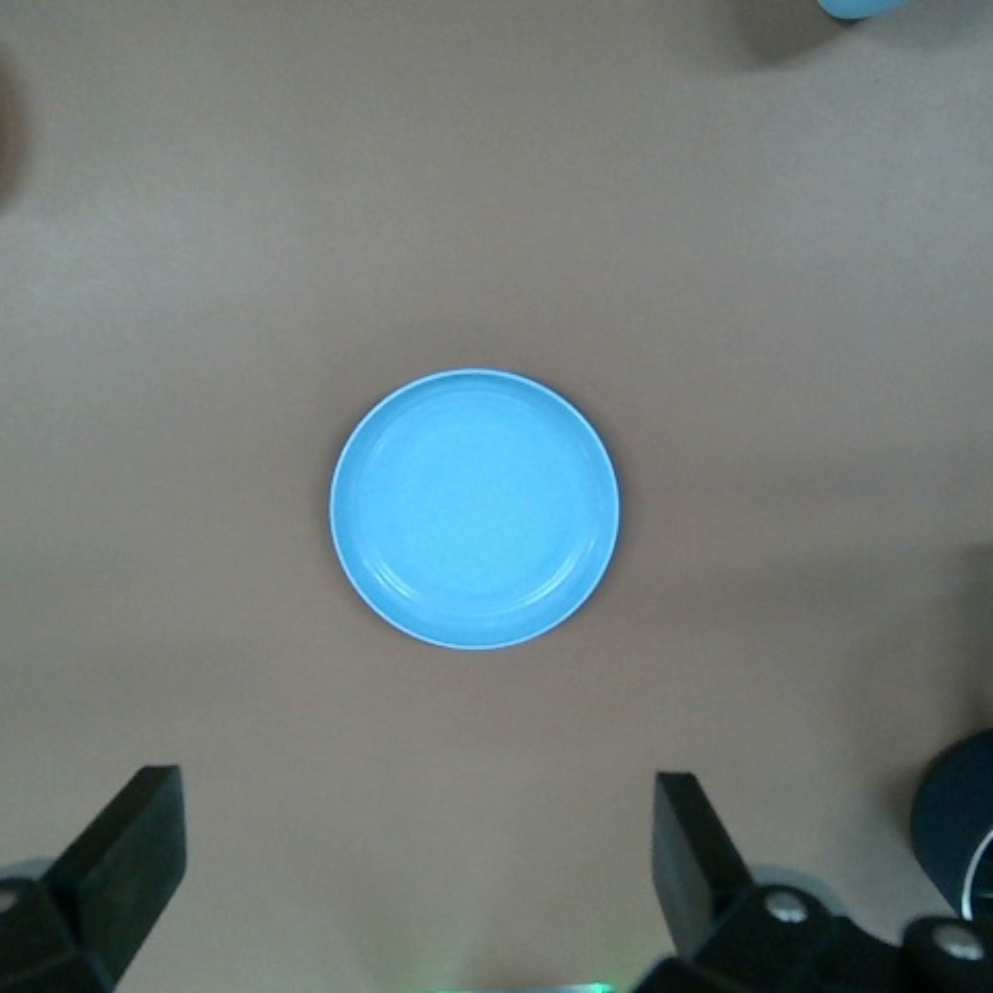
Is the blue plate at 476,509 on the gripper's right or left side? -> It's right for the blue plate at 476,509.
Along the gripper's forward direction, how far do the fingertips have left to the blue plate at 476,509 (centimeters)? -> About 41 cm, forward only.
